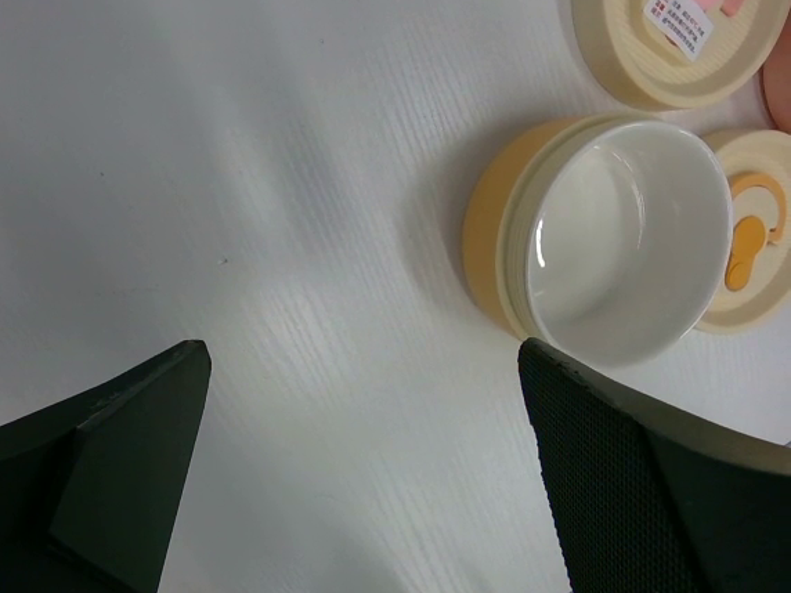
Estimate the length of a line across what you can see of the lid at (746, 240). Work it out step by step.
Real size ≈ 11.3 cm
Opposite edges: (743, 329), (751, 131)
Size in the image = √((751 - 743)² + (329 - 131)²) = 198 px
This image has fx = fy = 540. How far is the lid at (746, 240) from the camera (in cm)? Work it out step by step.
Distance = focal length × real size / size in the image = 540 × 11.3 / 198 = 30.8 cm
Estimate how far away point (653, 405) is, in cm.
9.5
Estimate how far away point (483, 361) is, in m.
0.285
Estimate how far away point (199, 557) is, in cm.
26.3
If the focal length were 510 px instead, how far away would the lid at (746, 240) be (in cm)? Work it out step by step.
Distance = focal length × real size / size in the image = 510 × 11.3 / 198 = 29.1 cm
